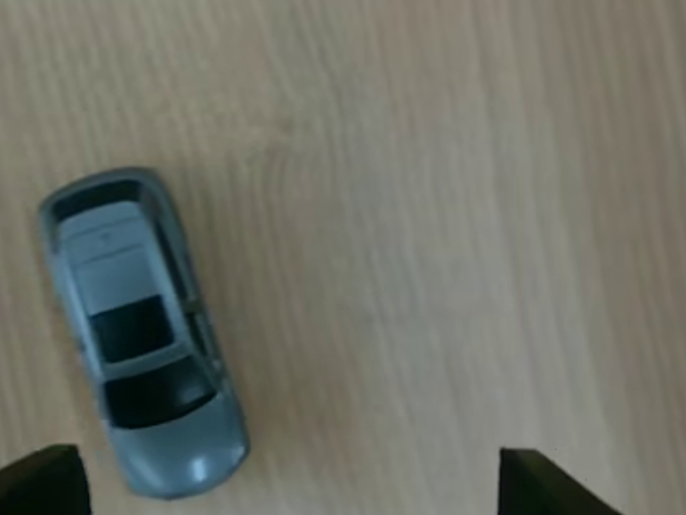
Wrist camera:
How long is the small grey toy car located at (139, 331) in reality? A rough figure will do. -> I'd guess 67 mm.
Can I get the width of the small grey toy car located at (139, 331)? A rough figure will do. -> Around 24 mm, I'd say.
Depth of the small grey toy car located at (139, 331) from the viewer? A rough figure will do. -> Its depth is about 139 mm.
